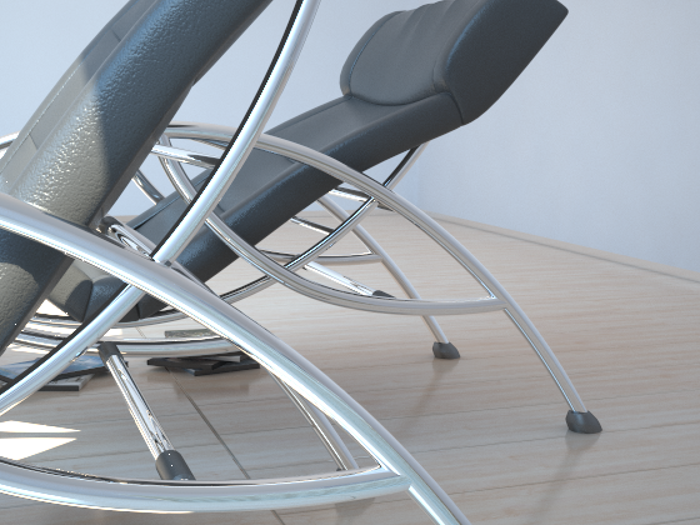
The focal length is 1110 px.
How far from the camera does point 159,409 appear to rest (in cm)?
259

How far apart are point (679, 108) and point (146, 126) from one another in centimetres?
384

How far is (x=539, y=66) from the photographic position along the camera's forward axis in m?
5.74

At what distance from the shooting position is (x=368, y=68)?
2.75 metres

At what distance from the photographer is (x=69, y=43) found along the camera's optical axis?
662 centimetres

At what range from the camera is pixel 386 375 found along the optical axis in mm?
2917

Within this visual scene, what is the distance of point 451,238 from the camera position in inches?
88.6

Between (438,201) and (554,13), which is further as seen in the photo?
(438,201)

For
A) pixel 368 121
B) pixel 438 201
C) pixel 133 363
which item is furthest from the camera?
pixel 438 201

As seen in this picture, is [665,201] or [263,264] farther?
[665,201]

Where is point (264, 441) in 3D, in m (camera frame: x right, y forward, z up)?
(-0.18, 2.34, -0.38)

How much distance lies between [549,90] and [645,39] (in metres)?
0.89

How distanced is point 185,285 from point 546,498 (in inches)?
43.6

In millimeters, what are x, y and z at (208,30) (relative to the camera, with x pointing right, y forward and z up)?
(-143, 1121, 234)

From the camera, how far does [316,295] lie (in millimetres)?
2174

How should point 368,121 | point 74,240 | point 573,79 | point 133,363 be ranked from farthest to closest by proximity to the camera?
point 573,79
point 133,363
point 368,121
point 74,240

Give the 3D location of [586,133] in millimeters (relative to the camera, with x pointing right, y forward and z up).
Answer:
(1144, 5311, 625)

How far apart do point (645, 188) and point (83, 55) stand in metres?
3.60

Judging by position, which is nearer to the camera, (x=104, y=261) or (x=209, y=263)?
(x=104, y=261)

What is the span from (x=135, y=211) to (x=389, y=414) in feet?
15.1

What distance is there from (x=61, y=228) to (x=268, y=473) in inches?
46.1

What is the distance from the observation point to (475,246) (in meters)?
5.68

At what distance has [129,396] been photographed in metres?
1.51
